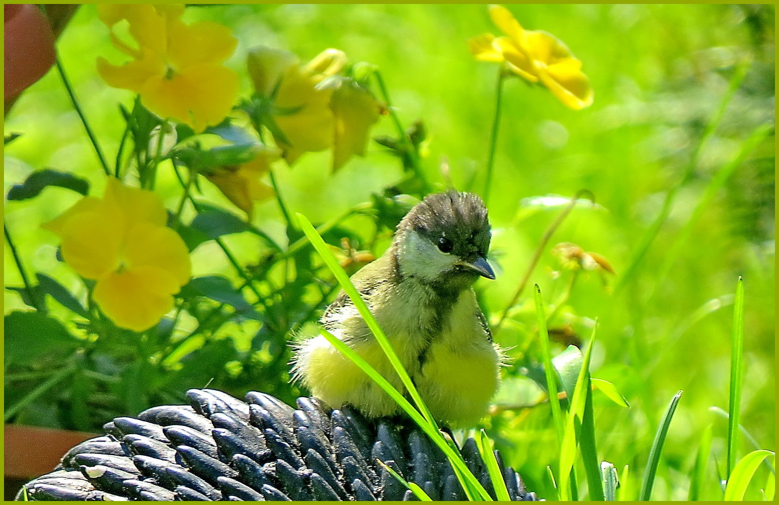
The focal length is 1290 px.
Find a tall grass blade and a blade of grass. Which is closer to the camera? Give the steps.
Tall grass blade: pixel (736, 376), depth: about 43.7 cm
Blade of grass: pixel (684, 178), depth: about 59.6 cm
Comparison: 43.7 < 59.6
Answer: tall grass blade
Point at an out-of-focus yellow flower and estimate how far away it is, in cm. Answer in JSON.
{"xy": [124, 253], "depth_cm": 48.0}
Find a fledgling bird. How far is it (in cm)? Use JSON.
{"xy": [417, 319], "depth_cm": 50.2}
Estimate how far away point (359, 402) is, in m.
0.48
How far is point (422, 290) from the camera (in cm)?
51.4
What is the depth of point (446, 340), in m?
0.50
